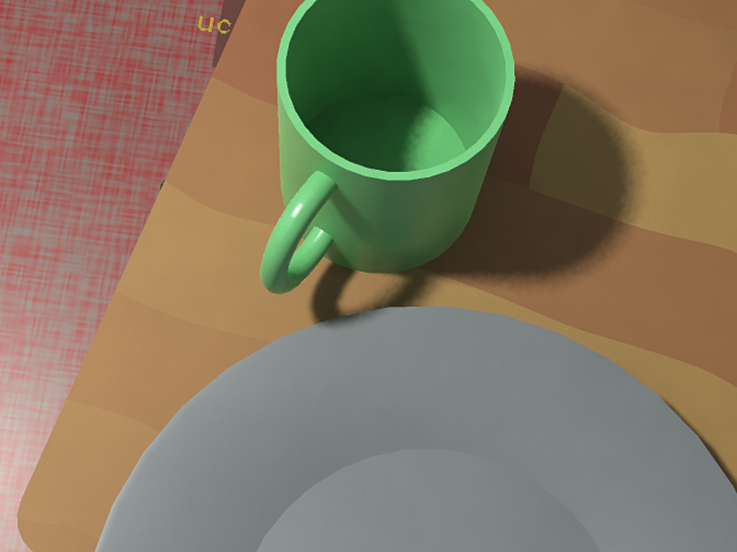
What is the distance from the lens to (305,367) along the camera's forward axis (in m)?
0.520

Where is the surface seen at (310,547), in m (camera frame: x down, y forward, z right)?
(0.103, 0.509, -0.022)

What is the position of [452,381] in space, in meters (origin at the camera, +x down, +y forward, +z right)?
(0.041, 0.524, 0.033)

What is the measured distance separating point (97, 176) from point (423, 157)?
0.136 metres

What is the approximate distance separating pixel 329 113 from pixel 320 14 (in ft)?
0.281

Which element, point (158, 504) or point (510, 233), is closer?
point (158, 504)

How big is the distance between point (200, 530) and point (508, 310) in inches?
5.95

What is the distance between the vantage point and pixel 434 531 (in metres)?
0.513

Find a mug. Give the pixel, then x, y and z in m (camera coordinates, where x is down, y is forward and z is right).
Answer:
(388, 119), at (-0.066, 0.564, 0.009)

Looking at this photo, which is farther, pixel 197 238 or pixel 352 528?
pixel 197 238

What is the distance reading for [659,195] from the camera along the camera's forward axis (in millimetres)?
564

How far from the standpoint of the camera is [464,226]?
54.8 cm

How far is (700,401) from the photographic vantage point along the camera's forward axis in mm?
538

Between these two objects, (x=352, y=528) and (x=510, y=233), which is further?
(x=510, y=233)

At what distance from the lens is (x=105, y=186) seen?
1.816 ft

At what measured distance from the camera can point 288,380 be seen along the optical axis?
20.43 inches

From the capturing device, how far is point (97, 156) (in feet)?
1.829

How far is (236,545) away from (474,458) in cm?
9.7
